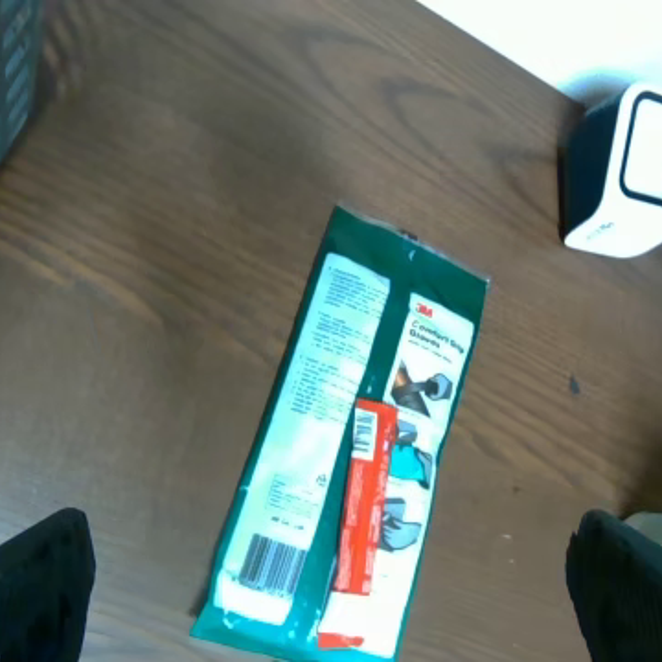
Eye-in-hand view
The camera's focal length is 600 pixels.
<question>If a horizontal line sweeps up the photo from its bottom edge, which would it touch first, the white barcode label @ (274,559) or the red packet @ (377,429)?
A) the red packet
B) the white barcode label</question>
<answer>B</answer>
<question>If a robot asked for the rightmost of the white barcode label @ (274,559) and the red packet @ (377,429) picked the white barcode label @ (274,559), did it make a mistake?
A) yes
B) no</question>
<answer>A</answer>
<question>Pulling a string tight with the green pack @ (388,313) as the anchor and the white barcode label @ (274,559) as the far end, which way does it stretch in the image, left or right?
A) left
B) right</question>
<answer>A</answer>
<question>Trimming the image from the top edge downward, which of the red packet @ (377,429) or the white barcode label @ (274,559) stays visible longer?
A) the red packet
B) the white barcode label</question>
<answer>B</answer>
